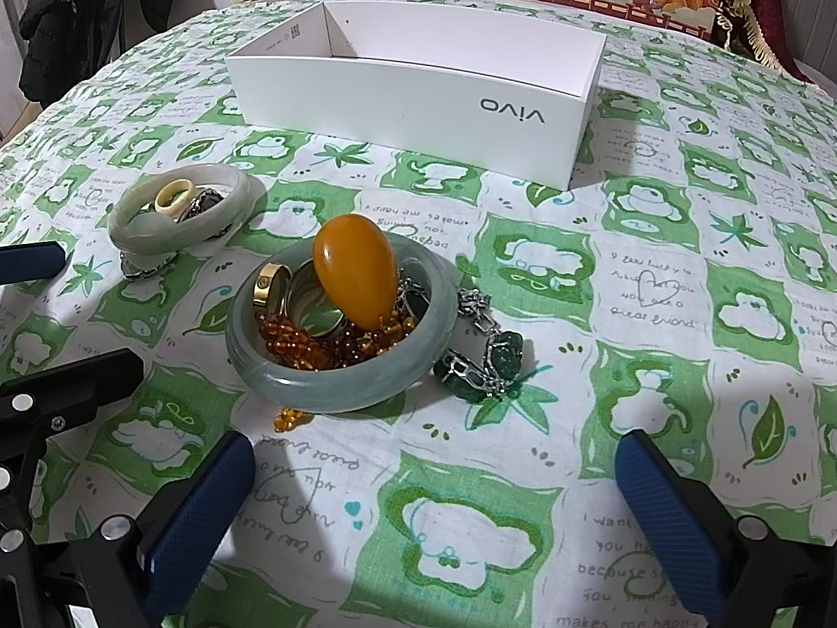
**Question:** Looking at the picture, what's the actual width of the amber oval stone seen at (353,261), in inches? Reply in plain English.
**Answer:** The breadth of the amber oval stone seen at (353,261) is about 0.8 inches.

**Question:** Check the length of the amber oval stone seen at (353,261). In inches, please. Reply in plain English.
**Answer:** Physically, the amber oval stone seen at (353,261) is about 1.3 inches in length.

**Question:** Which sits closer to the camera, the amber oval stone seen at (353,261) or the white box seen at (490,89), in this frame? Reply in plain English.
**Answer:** Measured from the camera, the closer of the amber oval stone seen at (353,261) and the white box seen at (490,89) is the amber oval stone.

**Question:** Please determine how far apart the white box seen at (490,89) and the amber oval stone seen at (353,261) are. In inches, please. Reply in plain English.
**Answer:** The Euclidean distance from the white box seen at (490,89) to the amber oval stone seen at (353,261) measures 3.7 inches.

